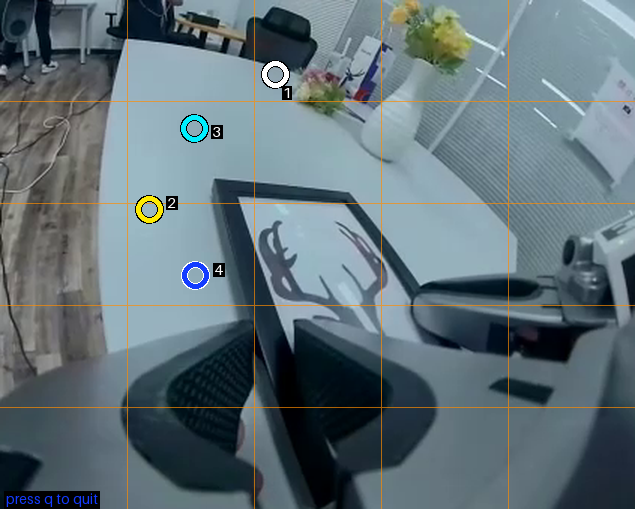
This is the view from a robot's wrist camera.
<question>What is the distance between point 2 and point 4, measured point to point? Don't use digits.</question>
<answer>six centimetres</answer>
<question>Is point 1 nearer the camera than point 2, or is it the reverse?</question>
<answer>point 2</answer>
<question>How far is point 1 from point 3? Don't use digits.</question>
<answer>fifty-eight centimetres</answer>
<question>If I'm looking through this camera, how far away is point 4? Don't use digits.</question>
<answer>thirteen centimetres</answer>
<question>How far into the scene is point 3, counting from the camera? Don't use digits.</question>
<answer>twenty-one centimetres</answer>
